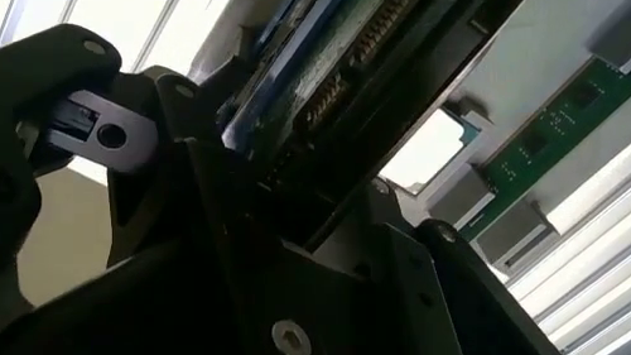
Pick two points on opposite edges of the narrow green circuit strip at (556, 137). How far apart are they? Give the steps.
True span ~ 2.4 cm
Edges: (536, 115), (569, 152)
Span in pixels = sqrt((569 - 536)**2 + (152 - 115)**2) = 50 px
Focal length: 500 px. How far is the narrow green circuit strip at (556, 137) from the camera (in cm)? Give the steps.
Distance from the camera = focal length * true span / span in pixels = 500 * 2.4 / 50 = 24.0 cm
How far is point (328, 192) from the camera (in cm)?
10.3
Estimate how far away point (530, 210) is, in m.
0.258
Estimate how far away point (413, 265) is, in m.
0.090
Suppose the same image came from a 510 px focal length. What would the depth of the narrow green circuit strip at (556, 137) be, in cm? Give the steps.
Distance from the camera = focal length * true span / span in pixels = 510 * 2.4 / 50 = 24.5 cm
